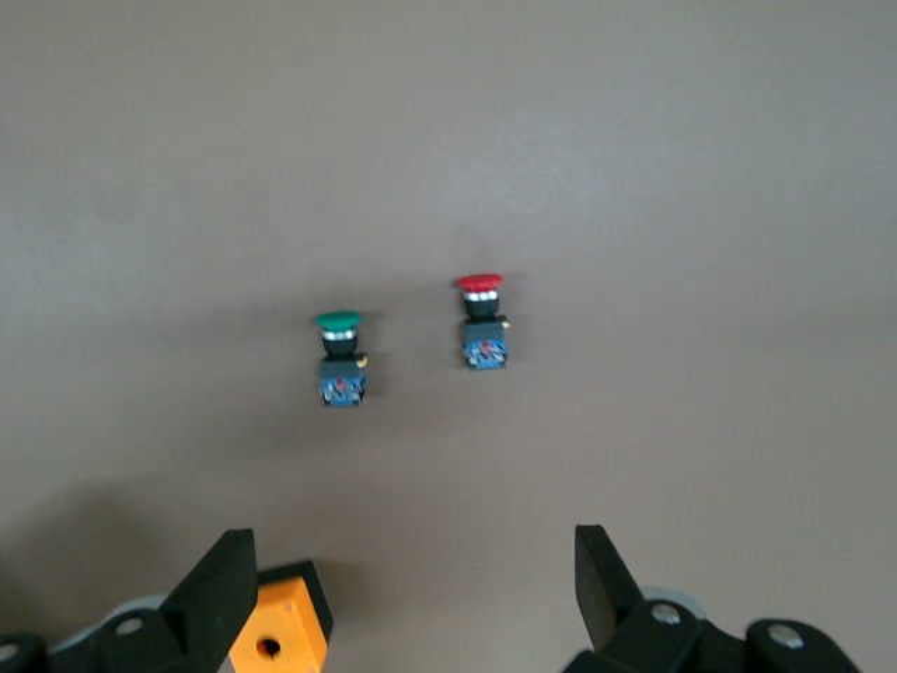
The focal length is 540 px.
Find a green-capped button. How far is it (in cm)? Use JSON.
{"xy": [341, 321], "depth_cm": 45.6}
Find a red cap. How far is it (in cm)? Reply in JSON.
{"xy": [484, 281], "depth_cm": 45.3}
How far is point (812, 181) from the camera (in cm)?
45.8
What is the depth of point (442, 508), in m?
0.516
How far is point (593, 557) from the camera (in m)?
0.130
